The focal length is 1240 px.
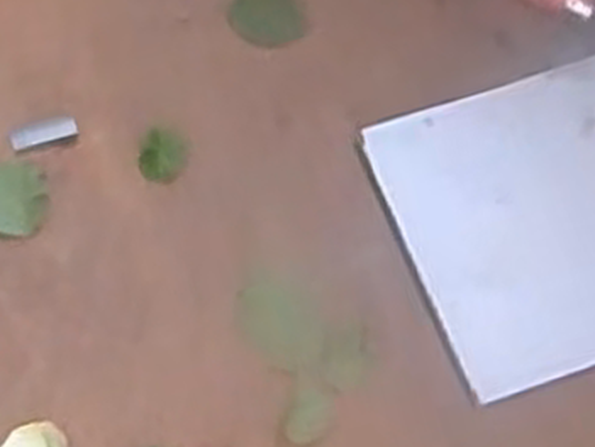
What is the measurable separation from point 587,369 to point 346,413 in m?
0.120

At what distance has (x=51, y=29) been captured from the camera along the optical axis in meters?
0.674

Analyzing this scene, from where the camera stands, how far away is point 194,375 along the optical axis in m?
0.599

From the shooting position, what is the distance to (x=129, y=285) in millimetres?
618

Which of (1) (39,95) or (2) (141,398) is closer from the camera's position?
(2) (141,398)

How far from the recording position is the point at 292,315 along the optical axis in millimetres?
612

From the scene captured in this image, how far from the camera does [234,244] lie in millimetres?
629

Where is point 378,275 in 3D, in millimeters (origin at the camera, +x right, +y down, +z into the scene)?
(40, 26, 620)

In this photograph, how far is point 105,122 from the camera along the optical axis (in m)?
0.650

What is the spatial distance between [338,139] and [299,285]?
8.3 centimetres

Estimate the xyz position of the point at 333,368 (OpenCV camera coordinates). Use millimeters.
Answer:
(17, 70, 601)

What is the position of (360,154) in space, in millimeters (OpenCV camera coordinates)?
(32, -35, 647)

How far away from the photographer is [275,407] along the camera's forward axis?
1.948ft

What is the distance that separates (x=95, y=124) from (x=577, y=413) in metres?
0.284

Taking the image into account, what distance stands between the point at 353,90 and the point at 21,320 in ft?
0.692

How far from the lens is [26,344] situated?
1.961 feet

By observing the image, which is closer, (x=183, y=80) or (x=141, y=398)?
(x=141, y=398)

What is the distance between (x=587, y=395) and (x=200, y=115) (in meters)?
0.241

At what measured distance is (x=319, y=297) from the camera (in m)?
0.616

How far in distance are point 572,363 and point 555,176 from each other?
100 mm
